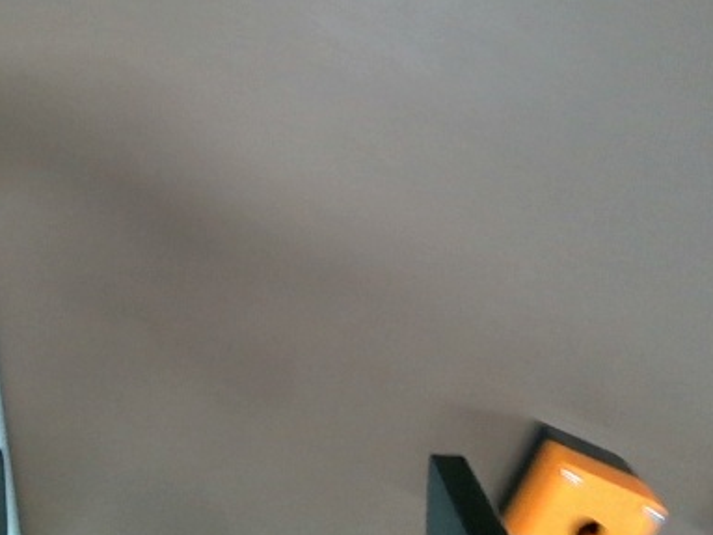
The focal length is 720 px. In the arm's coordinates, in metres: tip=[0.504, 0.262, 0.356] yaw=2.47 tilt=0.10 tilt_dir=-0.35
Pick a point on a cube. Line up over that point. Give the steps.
Cube: pixel (583, 509)
Going straight down, the gripper lands at: (296, 219)
Error right in the picture ≈ 0.194 m
Error up in the picture ≈ -0.191 m
Picture right, in the arm's axes = (cos(yaw), sin(yaw)) = (cos(2.47), sin(2.47)) = (-0.783, 0.622)
Picture up, in the arm's axes = (-sin(yaw), cos(yaw)) = (-0.622, -0.783)
Move = error right × picture right + error up × picture up = 0.194 × (-0.783, 0.622) + (-0.191) × (-0.622, -0.783) = (-0.033, 0.270) m
New position = tip + move = (0.504, 0.262) + (-0.033, 0.270) = (0.471, 0.532) m
Distance to move = √((-0.033)² + 0.270²) = 0.272 m
Lined up to begin with (within 0.02 m)? 0.272 ≥ 0.02, so no
